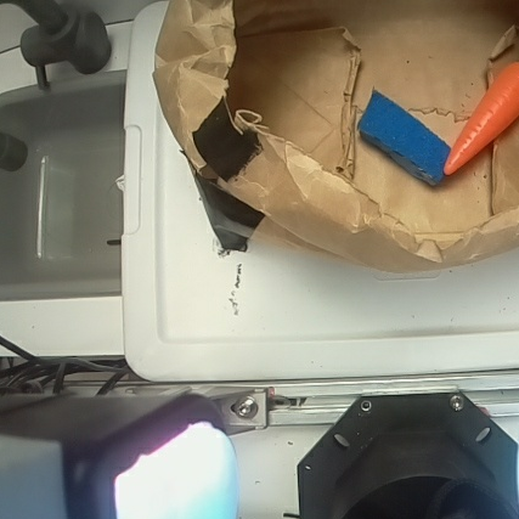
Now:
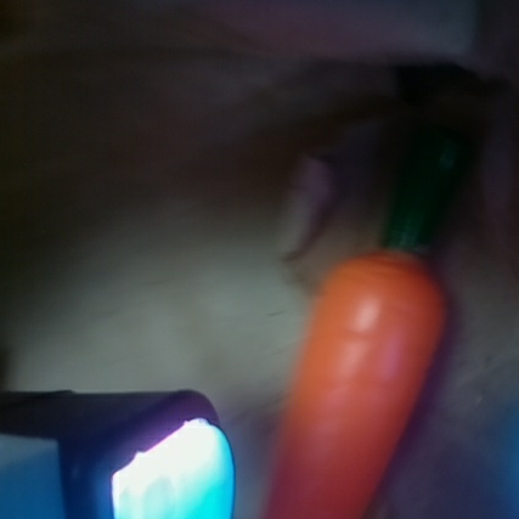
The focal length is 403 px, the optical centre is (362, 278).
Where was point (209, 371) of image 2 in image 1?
[439, 94]
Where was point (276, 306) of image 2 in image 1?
[472, 80]
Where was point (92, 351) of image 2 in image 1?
[396, 71]
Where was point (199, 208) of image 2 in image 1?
[454, 36]
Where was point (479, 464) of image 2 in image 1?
out of view
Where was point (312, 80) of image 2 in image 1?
[512, 6]
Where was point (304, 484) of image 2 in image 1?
[478, 120]
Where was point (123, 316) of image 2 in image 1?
[412, 63]
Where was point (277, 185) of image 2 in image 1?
[486, 39]
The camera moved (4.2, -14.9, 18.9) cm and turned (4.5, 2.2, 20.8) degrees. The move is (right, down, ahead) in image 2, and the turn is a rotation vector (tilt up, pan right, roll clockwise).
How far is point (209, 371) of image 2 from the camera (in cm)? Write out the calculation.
Same point in image 1: (439, 94)
Lens distortion: small
With the camera's turn undone = (439, 94) rotated by (-4.5, -2.2, -20.8) degrees = (359, 119)
Shift in y = 119 − 371 = -252 px
Pixels from centre = 119 − 278 = -159 px
Depth = (focal length × move down − pixels from centre × move ahead) ÷ shift = (403 × (-14.9) − (-159) × 18.9) ÷ (-252) = (-6004.7 − (-3005.1)) ÷ (-252) = -2999.6 ÷ (-252) = 11.9 cm
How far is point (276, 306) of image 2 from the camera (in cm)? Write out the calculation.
Same point in image 1: (472, 80)
Lens distortion: small
With the camera's turn undone = (472, 80) rotated by (-4.5, -2.2, -20.8) degrees = (384, 96)
Shift in y = 96 − 306 = -210 px
Pixels from centre = 96 − 278 = -182 px
Depth = (focal length × move down − pixels from centre × move ahead) ÷ shift = (403 × (-14.9) − (-182) × 18.9) ÷ (-210) = (-6004.7 − (-3439.8)) ÷ (-210) = -2564.9 ÷ (-210) = 12.2 cm
